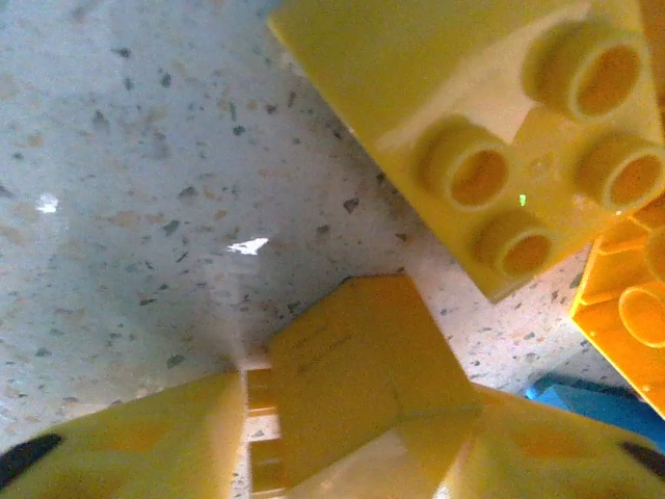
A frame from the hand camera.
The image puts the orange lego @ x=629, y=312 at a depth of 0.089 meters.
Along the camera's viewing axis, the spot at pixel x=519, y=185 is 0.053 meters out.
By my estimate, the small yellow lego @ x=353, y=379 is 0.066 meters from the camera.
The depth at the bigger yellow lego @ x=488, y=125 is 0.047 meters.
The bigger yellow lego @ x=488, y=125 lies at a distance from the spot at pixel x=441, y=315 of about 0.056 meters.
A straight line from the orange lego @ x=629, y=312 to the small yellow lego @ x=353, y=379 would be 0.067 meters long.
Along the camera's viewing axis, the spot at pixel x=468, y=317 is 0.097 meters out.
